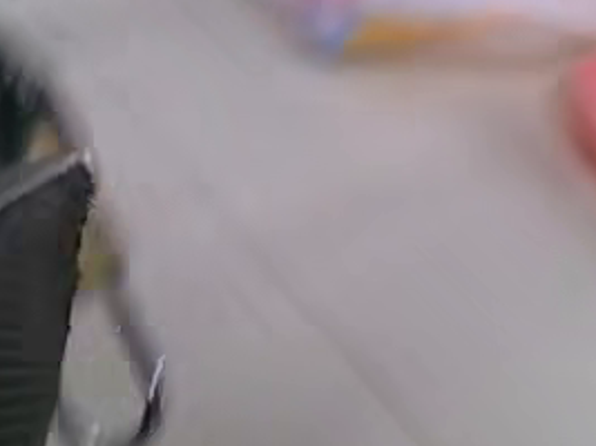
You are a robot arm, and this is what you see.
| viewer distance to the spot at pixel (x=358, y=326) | 13.4 inches. |
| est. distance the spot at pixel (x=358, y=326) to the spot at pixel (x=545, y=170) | 7.4 inches. |
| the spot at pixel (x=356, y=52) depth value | 19.5 inches. |
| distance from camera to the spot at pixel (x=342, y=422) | 12.0 inches. |
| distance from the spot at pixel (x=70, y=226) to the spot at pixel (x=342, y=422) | 8.8 inches. |
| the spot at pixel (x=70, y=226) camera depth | 3.7 inches. |
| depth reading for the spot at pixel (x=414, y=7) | 18.8 inches. |
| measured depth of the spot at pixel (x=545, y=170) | 18.8 inches. |
